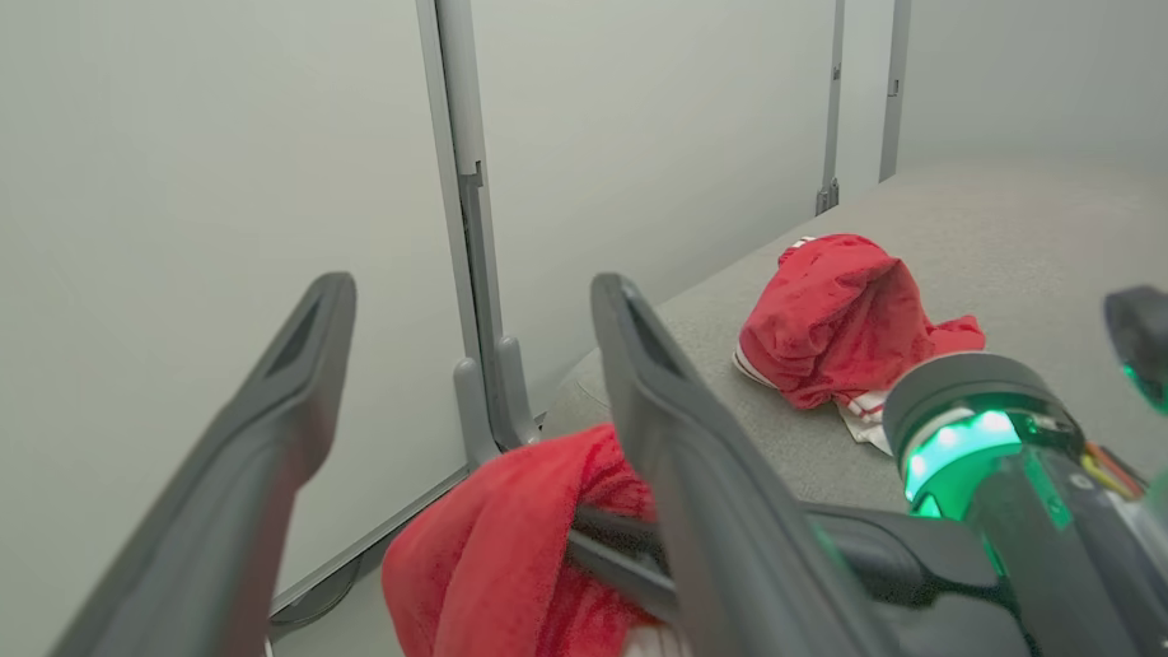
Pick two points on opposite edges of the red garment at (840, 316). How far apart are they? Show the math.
True span ≈ 13.0 cm
Edge pixels: (745, 357), (916, 285)
Span in the image = √((916 - 745)² + (357 - 285)²) = 186 px
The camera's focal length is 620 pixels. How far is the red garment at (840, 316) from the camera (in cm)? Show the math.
Depth = focal length × true span / span in the image = 620 × 13.0 / 186 = 43.3 cm
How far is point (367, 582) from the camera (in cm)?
80.6
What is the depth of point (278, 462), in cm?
7.4
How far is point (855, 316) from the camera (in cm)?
45.2
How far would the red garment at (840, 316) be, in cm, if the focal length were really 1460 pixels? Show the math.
Depth = focal length × true span / span in the image = 1460 × 13.0 / 186 = 102.0 cm
